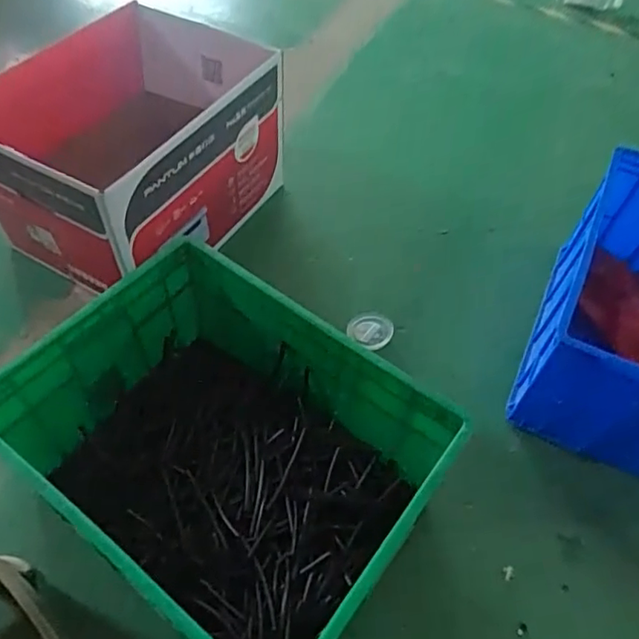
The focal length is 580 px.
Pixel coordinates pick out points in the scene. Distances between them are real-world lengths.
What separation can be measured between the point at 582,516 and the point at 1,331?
3.891 ft

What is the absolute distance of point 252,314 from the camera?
926mm

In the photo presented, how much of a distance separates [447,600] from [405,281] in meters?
0.666

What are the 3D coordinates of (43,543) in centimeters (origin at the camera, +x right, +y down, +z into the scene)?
(-40.8, 33.1, 86.0)

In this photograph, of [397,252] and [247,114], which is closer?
[247,114]

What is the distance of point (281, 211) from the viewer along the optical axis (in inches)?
50.94

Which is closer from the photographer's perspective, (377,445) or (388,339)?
(377,445)

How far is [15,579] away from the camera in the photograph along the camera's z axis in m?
0.771

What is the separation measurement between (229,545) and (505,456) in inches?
19.73

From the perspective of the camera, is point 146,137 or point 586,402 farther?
point 146,137

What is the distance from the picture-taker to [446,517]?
95.8 cm

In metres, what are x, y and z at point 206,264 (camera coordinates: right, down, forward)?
(-0.175, -0.086, 0.907)

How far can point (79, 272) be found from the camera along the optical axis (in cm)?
115.0

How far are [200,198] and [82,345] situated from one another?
16.03 inches

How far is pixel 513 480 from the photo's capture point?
3.268 ft

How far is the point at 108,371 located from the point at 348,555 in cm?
45.4

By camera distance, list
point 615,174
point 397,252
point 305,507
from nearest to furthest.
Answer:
1. point 305,507
2. point 615,174
3. point 397,252

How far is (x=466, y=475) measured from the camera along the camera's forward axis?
1.004m

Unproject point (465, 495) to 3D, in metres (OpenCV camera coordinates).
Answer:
(0.247, 0.297, 0.985)

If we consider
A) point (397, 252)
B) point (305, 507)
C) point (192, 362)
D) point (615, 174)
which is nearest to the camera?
point (305, 507)

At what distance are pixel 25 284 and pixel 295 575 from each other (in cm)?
84.3

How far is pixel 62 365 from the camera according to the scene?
0.820m

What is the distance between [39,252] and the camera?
118.4cm
